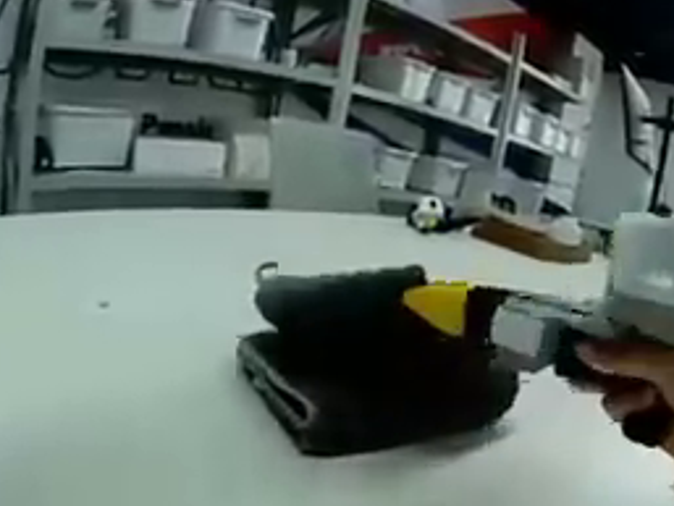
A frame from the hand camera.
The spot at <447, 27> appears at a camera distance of 127.7 in.
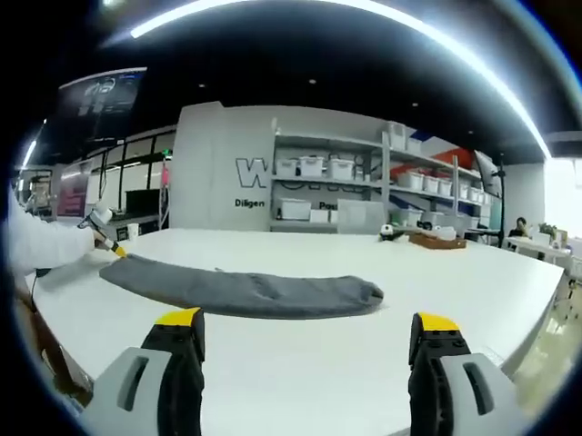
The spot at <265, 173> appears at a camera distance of 110.9 in.
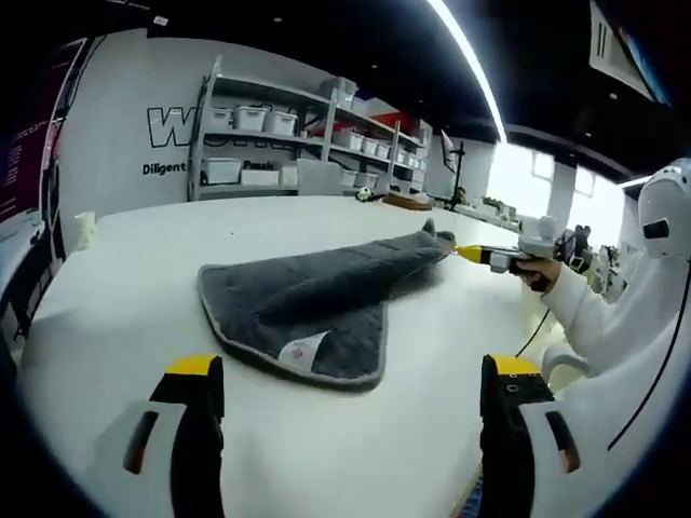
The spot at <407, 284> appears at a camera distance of 15.4 in.
